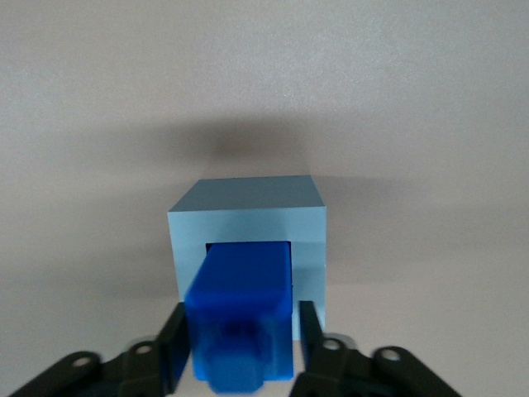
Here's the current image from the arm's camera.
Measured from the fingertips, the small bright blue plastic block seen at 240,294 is 2.8 centimetres away.
